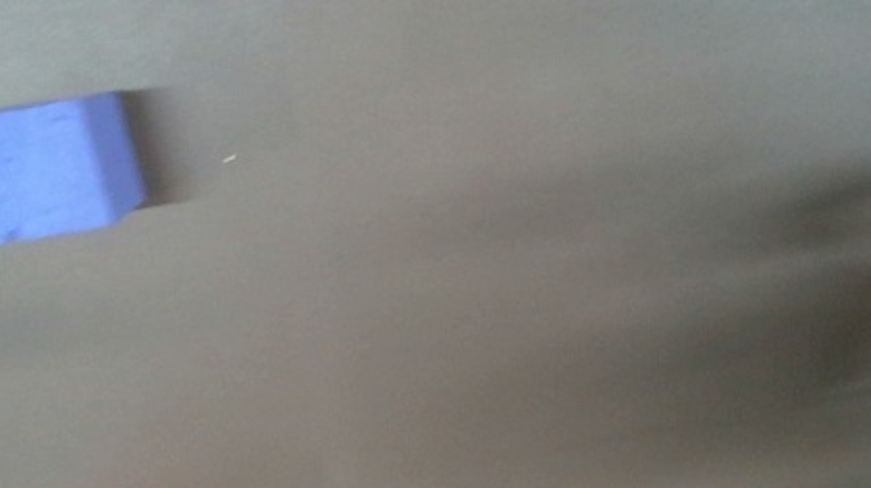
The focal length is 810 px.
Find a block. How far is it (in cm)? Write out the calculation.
Pixel: (46, 169)
Edge pixels: (34, 106), (56, 233)
Apparent size = sqrt((56 - 34)^2 + (233 - 106)^2) = 129 px
Actual size ≈ 5.8 cm
Depth = focal length * actual size / apparent size = 810 * 5.8 / 129 = 36.4 cm
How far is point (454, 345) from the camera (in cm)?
46.5
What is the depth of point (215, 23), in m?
0.404
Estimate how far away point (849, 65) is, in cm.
43.3
